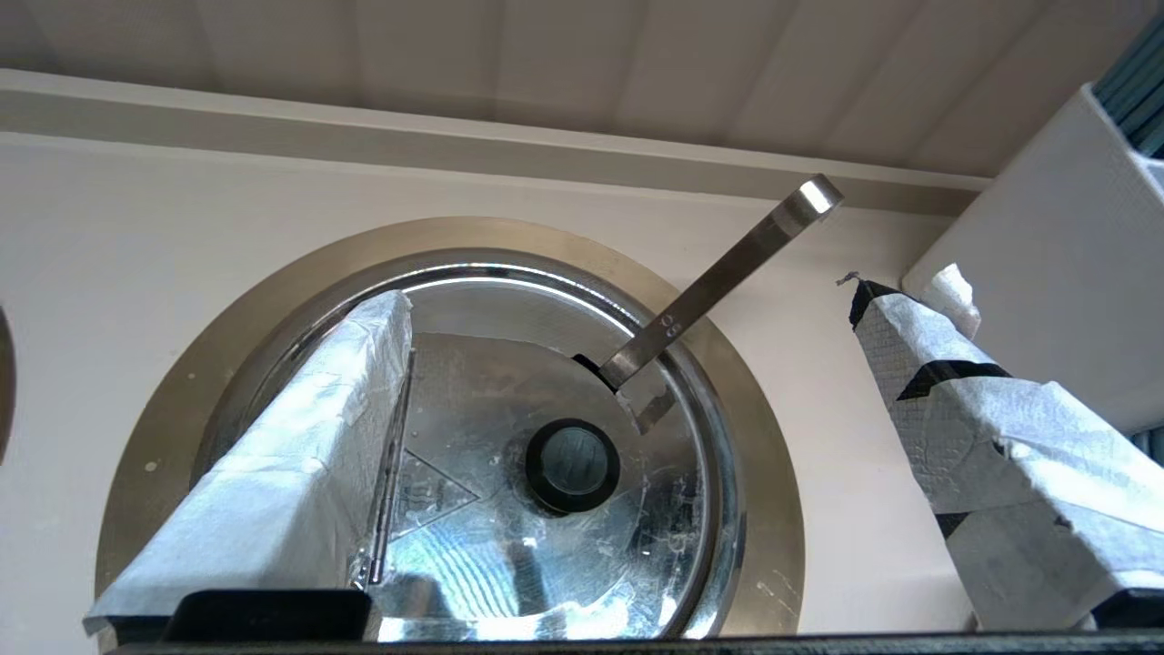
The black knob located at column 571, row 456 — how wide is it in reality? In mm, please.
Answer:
44 mm
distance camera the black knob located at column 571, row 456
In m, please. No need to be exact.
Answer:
0.27 m
